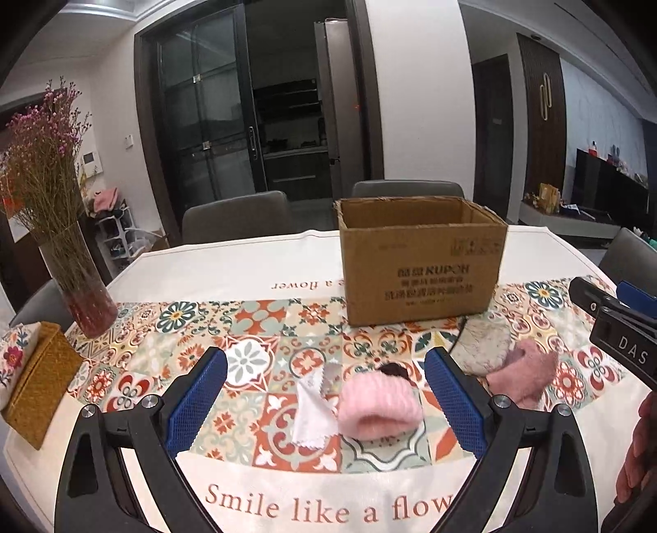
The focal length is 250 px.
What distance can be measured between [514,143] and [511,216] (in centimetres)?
85.4

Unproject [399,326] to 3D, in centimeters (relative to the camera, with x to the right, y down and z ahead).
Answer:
(10.9, 7.0, 35.7)

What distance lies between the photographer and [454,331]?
0.332 meters

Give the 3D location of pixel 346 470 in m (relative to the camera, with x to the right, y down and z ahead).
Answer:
(0.021, 0.188, 0.195)

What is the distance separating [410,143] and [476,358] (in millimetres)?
1320

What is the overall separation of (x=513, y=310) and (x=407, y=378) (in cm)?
24.8

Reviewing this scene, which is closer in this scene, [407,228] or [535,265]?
[407,228]

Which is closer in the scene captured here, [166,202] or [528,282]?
[528,282]

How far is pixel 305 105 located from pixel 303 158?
2.564ft

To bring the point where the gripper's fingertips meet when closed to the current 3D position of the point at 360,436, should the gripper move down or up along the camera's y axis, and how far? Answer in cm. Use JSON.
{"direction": "down", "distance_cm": 12.1}

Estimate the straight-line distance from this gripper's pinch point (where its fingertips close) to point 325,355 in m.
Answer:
0.209

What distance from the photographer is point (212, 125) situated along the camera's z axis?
128.7cm

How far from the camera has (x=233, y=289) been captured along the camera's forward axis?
491 mm

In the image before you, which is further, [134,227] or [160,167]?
[134,227]

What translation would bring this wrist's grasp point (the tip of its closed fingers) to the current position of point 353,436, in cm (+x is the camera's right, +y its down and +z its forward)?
(2.7, 12.1, 8.3)

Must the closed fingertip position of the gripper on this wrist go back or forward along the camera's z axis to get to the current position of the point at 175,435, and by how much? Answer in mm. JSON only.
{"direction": "back", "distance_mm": 74}

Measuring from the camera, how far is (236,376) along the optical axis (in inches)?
12.10

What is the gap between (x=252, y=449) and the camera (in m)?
0.219

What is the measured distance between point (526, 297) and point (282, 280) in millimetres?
482

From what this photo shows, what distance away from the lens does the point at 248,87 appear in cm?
113.8

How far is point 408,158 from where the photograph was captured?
1.268 metres

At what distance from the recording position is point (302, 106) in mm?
2833

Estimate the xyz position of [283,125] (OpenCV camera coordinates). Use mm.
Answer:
(-603, -2182, 3065)

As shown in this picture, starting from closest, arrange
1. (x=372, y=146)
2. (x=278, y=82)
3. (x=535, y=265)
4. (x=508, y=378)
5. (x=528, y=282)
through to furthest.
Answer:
(x=508, y=378) → (x=528, y=282) → (x=535, y=265) → (x=372, y=146) → (x=278, y=82)

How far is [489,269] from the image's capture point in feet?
0.990

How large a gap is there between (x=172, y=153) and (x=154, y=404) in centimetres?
190.7

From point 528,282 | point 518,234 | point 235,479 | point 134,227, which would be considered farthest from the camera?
point 134,227
